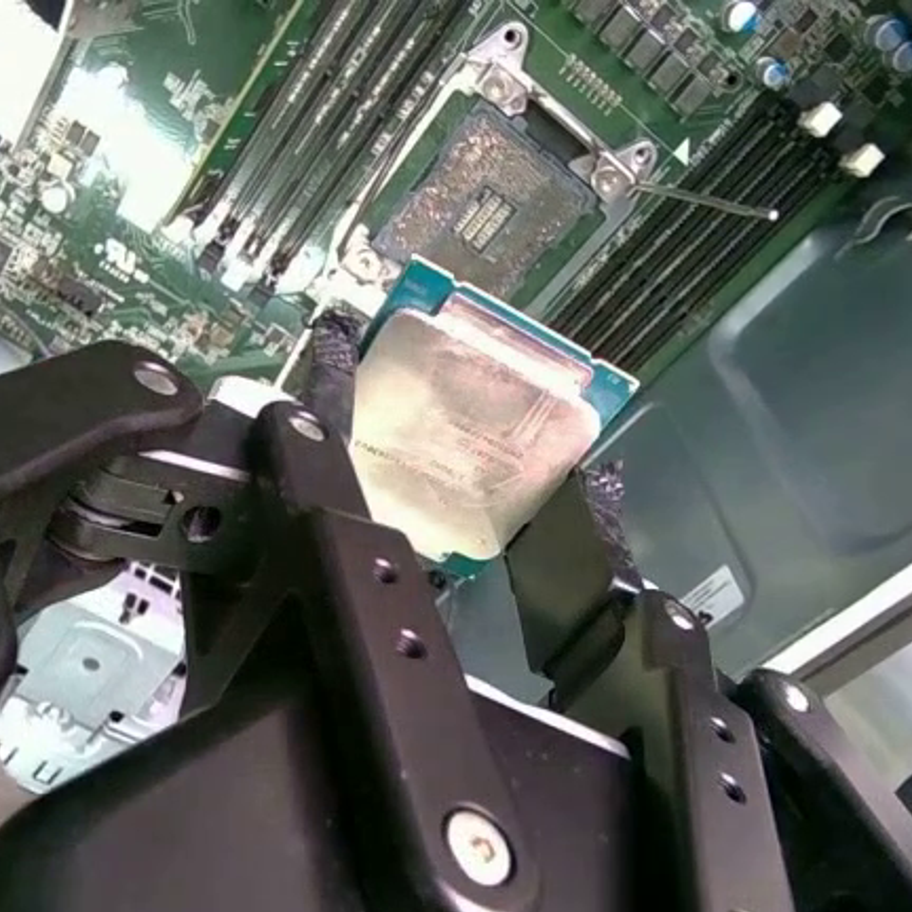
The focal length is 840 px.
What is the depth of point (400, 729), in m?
0.07
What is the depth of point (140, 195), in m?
0.28
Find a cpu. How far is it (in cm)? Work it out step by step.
Pixel: (476, 433)
Edge pixels: (359, 361), (556, 485)
Size in the image = √((556 − 359)² + (485 − 361)²) = 233 px
Real size ≈ 4.2 cm
Distance from the camera = focal length × real size / size in the image = 840 × 4.2 / 233 = 15.1 cm
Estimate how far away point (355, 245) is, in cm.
28.5
